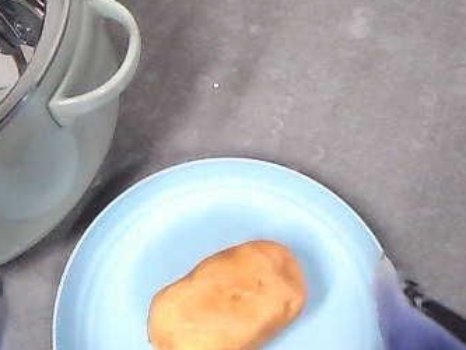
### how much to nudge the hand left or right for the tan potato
right by 2.5 cm

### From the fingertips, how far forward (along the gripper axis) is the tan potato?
about 17.1 cm

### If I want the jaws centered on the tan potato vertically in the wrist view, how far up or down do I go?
down by 10.9 cm

